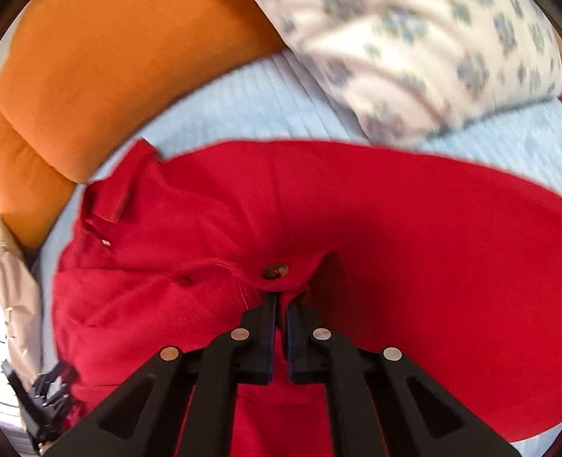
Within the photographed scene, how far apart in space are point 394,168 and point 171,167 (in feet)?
0.67

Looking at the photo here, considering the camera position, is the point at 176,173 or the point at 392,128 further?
the point at 176,173

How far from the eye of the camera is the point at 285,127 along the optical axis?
0.689 ft

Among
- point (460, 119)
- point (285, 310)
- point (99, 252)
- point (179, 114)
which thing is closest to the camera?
point (285, 310)

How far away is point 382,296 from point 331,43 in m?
0.17

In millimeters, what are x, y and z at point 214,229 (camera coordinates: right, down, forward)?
(-53, 1, 176)

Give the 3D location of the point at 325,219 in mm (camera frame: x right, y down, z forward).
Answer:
(29, -6, 149)

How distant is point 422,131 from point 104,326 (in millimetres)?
332

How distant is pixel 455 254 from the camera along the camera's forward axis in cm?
11.4

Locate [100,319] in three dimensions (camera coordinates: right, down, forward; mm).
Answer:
(-181, 91, 161)

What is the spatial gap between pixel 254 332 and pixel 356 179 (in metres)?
0.12

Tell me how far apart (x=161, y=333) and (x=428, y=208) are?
0.21 metres

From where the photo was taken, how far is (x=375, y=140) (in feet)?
0.53

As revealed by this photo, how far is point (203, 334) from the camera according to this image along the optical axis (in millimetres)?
135

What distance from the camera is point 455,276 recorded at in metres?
0.11

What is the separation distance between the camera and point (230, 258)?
163mm

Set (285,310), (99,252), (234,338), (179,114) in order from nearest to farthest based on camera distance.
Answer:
(234,338) → (285,310) → (99,252) → (179,114)

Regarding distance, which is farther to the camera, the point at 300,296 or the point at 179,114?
the point at 179,114

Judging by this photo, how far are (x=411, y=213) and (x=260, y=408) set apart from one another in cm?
15.8

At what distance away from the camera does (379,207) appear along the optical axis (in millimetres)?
138

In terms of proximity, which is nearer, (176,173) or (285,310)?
(285,310)

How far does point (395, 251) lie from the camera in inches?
5.10

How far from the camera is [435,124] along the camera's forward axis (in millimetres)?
130
